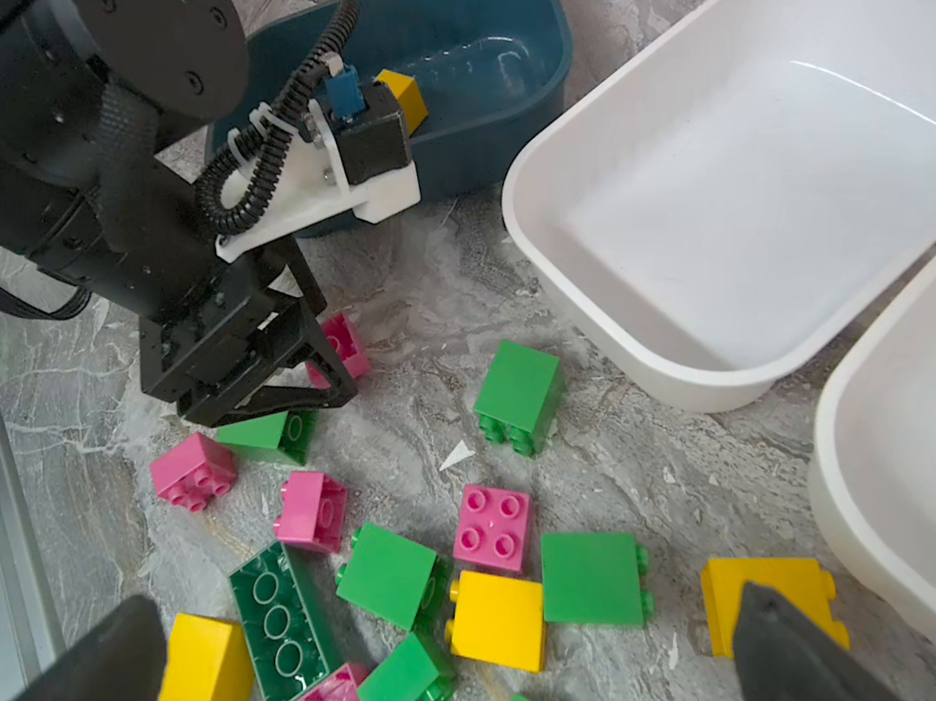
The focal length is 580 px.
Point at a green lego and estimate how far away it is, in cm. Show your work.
Location: (518, 399)
Edge pixels: (502, 442), (538, 351)
Apparent span = √((538 - 502)² + (442 - 351)²) = 98 px
Real span ≈ 4.6 cm
Depth = focal length × real span / apparent span = 580 × 4.6 / 98 = 27.2 cm
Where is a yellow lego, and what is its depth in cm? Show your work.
Location: (494, 631)
Edge pixels: (454, 612), (544, 629)
Apparent span = √((544 - 454)² + (629 - 612)²) = 92 px
Real span ≈ 3.9 cm
Depth = focal length × real span / apparent span = 580 × 3.9 / 92 = 24.6 cm
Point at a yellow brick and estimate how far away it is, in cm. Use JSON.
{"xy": [212, 670], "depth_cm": 25.6}
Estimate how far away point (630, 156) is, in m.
0.354
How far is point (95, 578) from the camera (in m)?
0.328
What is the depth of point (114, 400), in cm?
38.7
